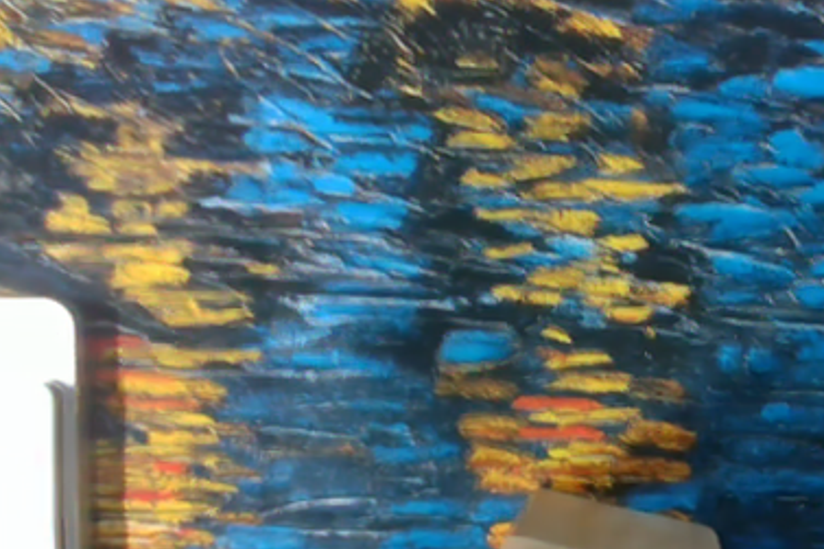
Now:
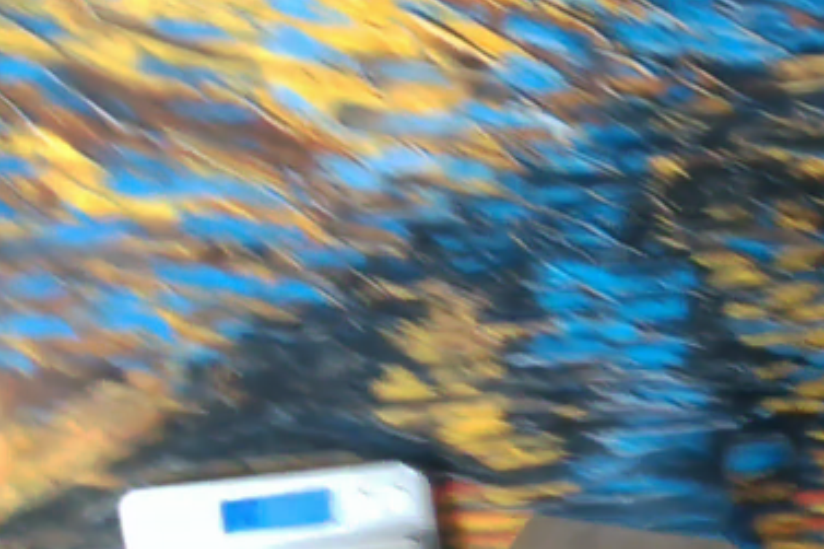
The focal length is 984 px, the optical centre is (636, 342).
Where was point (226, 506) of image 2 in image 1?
out of view
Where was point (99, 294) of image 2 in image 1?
out of view
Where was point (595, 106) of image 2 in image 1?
out of view
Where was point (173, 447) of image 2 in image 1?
out of view
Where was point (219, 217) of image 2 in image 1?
out of view
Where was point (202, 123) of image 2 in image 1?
out of view
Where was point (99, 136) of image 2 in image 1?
out of view
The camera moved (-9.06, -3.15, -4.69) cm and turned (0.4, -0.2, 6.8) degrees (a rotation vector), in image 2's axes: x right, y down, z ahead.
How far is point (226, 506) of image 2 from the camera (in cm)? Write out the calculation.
In image 1: out of view, so can't triangulate
Estimated depth: about 34.6 cm
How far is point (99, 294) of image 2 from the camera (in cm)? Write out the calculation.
In image 1: out of view, so can't triangulate
Estimated depth: about 34.9 cm
